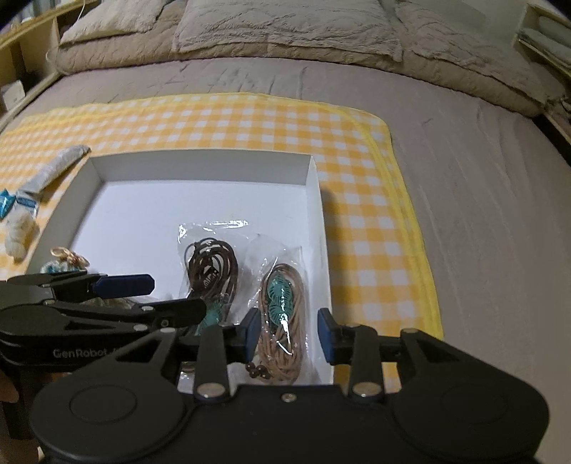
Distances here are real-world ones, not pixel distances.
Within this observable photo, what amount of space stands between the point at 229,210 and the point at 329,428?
0.945ft

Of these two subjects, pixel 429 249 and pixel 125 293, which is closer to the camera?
pixel 125 293

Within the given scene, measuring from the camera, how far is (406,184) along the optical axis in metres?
0.37

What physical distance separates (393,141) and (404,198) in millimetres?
151

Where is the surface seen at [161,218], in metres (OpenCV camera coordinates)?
(-0.157, -0.036, 0.292)

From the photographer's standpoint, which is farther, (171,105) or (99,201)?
(171,105)

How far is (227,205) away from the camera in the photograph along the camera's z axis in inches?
12.27

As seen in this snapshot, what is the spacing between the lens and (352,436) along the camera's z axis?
0.137 ft

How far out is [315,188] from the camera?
0.29 meters

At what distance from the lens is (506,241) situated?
33.2 cm

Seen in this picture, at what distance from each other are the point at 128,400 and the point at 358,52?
34.41 inches

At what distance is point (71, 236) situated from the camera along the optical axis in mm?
258

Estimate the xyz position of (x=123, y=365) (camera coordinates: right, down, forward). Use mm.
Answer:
(-46, 32, 57)

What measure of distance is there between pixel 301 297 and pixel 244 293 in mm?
53

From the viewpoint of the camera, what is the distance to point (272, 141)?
39.3 cm

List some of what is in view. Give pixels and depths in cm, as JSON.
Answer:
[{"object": "white box", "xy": [315, 199], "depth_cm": 27.7}, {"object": "plastic bags", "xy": [211, 257], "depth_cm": 23.9}, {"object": "yellow checked cloth", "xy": [360, 228], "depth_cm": 31.6}]

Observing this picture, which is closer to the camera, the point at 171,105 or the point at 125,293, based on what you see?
the point at 125,293

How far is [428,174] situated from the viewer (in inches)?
15.53
